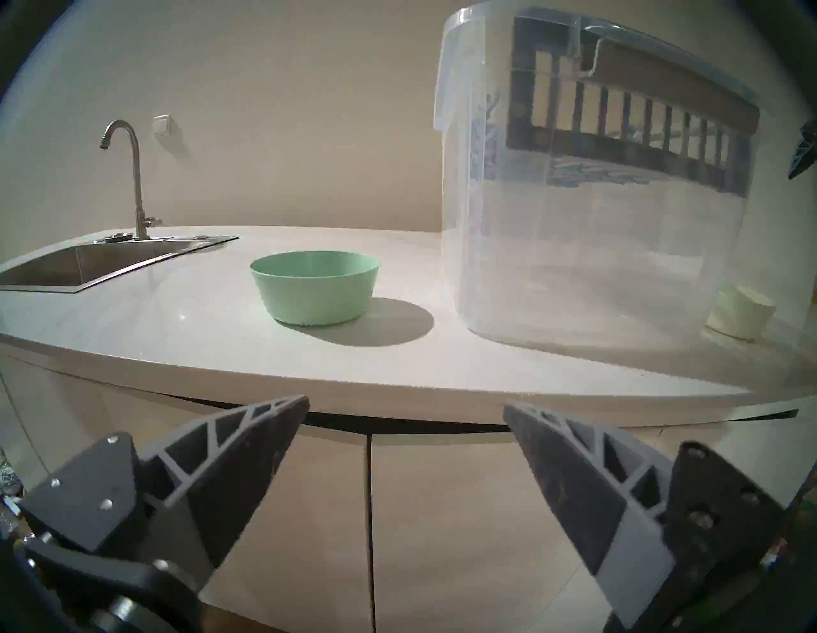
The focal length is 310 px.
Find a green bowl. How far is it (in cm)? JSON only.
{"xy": [304, 286], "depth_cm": 23.7}
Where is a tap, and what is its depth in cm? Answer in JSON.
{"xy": [143, 223], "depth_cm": 68.7}
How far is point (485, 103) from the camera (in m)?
0.181
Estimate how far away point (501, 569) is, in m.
0.230
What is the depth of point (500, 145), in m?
0.188
